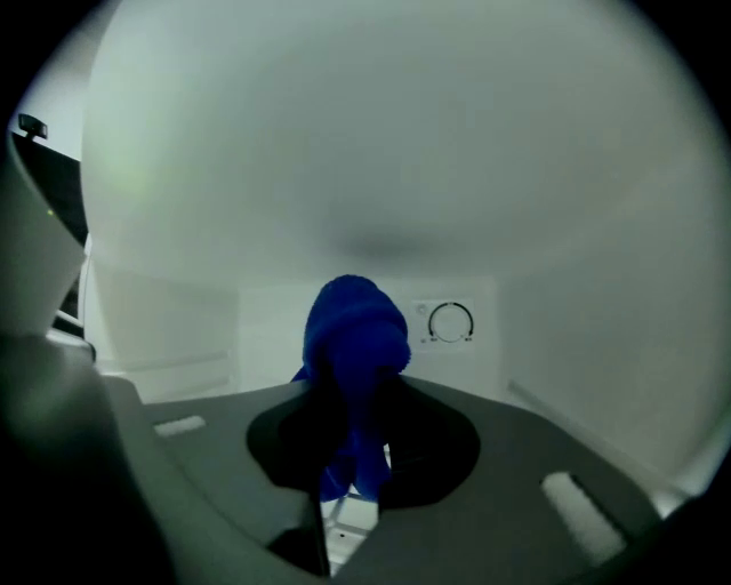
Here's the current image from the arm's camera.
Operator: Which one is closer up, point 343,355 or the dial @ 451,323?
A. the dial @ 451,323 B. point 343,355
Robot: B
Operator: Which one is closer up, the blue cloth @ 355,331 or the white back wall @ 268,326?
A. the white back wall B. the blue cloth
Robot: B
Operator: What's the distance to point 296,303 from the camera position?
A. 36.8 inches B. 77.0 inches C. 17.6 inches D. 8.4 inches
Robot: D
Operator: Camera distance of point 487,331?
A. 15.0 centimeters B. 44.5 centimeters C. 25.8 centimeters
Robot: A
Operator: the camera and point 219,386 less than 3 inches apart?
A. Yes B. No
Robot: B
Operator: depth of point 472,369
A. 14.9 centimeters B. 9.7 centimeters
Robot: A
